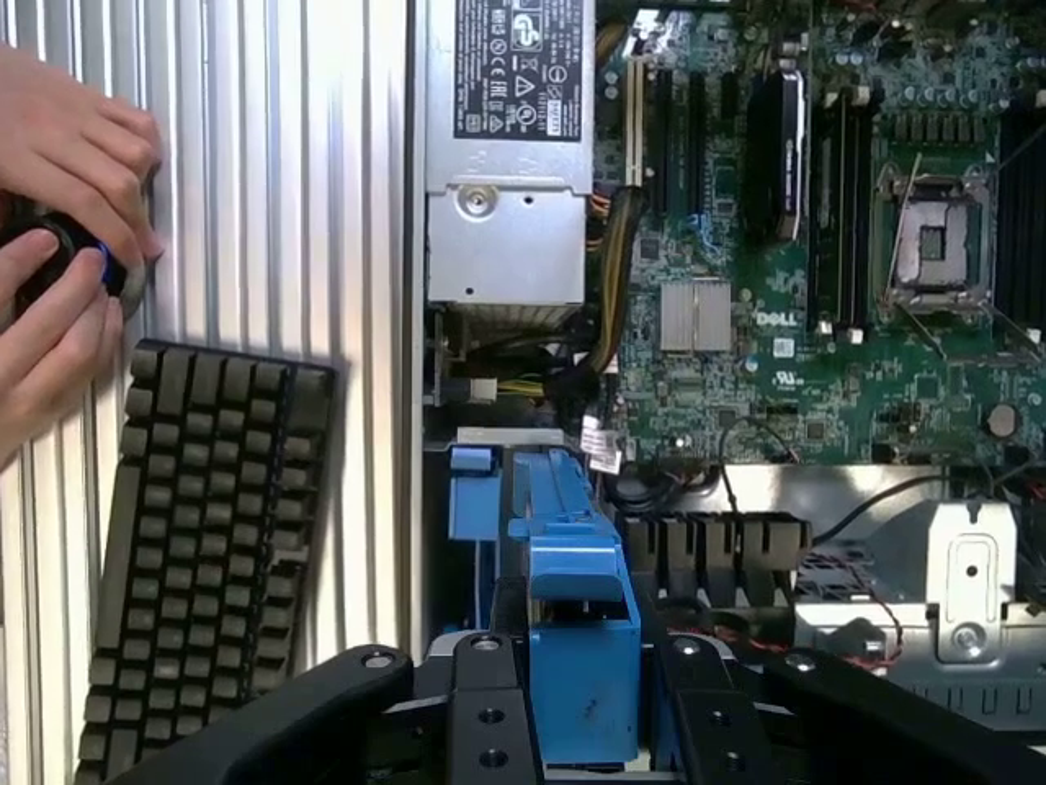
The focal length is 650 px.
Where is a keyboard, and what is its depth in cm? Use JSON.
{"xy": [206, 558], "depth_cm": 39.8}
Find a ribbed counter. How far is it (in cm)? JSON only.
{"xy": [352, 197], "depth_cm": 42.3}
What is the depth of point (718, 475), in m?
0.429
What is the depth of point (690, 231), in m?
0.407
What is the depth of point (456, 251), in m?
0.257
